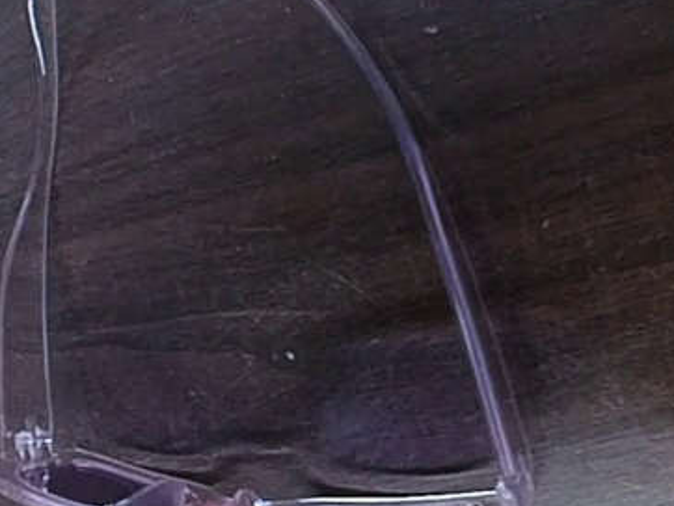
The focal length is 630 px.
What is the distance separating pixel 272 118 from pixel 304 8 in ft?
0.092

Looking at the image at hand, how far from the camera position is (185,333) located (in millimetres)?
167

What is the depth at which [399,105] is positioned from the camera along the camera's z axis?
0.138 meters

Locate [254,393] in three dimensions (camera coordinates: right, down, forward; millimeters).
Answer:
(-22, 36, 160)

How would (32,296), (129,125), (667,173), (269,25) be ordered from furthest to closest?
1. (32,296)
2. (129,125)
3. (269,25)
4. (667,173)

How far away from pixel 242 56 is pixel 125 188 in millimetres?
51

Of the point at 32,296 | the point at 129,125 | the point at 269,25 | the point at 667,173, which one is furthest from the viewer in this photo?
the point at 32,296

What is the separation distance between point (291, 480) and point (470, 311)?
0.066 metres

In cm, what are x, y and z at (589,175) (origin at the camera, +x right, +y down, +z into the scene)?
(5.2, -1.6, 12.3)

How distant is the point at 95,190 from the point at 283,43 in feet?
0.238

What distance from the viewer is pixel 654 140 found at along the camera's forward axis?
0.117 metres

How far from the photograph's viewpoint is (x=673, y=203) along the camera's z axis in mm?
116

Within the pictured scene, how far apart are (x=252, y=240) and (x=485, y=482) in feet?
0.264

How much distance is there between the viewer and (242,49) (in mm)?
155

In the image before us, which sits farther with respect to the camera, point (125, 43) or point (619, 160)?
point (125, 43)

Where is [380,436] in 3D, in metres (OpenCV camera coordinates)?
(0.010, 0.044, 0.146)

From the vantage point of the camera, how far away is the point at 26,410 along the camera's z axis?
0.659 ft

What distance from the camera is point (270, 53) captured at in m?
0.151

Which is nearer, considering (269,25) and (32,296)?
(269,25)

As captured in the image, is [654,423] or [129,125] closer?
[654,423]

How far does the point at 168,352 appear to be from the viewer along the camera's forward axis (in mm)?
171

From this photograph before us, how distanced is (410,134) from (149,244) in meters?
0.079

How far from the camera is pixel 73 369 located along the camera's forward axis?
18.8 cm
